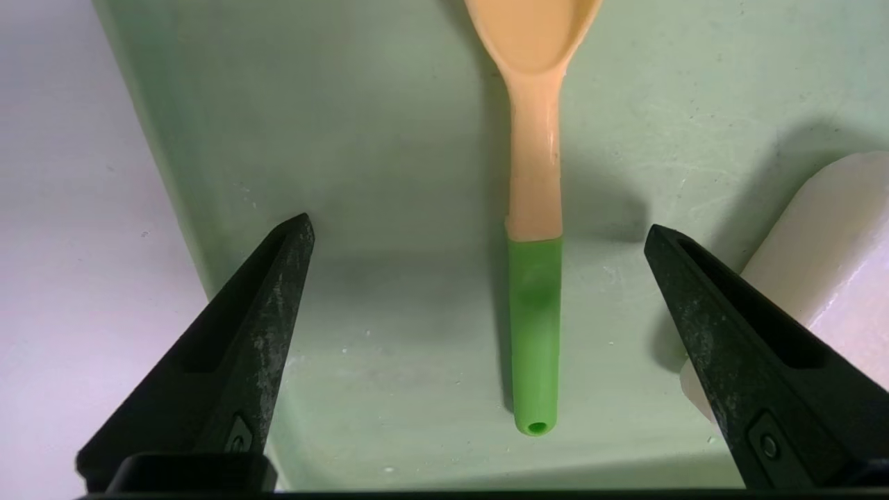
If something struck the white soap bar on its right as seen in the photo, would the white soap bar move toward the edge or the middle of the frame? Return JSON. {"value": "the middle"}
If you subtract the horizontal image position of the green handle from that of the white soap bar, measured from the left edge, is the result positive? Return JSON. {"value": "yes"}
